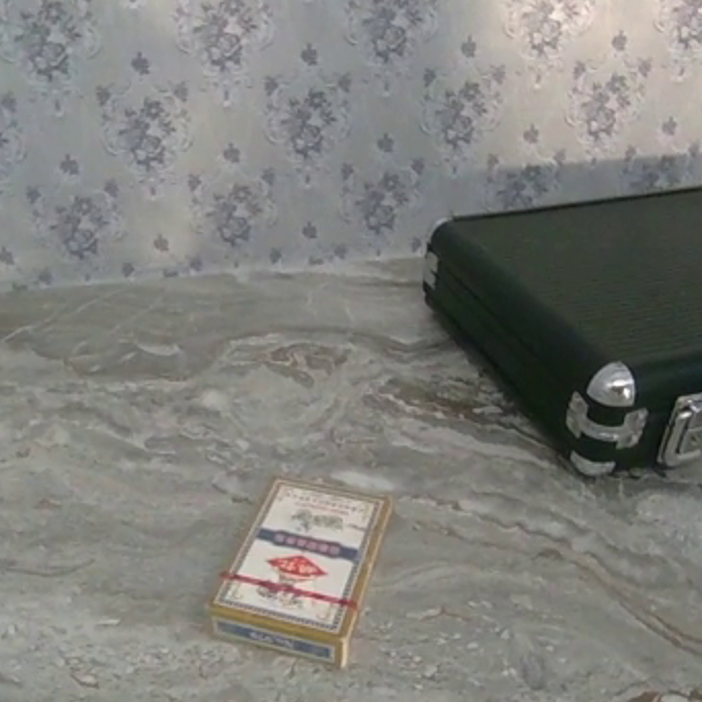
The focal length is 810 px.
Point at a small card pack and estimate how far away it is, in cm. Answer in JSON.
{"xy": [292, 590], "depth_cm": 33.3}
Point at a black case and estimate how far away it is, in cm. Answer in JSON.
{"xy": [666, 325], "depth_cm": 40.9}
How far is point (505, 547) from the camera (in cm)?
37.7
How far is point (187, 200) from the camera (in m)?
0.602
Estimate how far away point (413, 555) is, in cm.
37.4
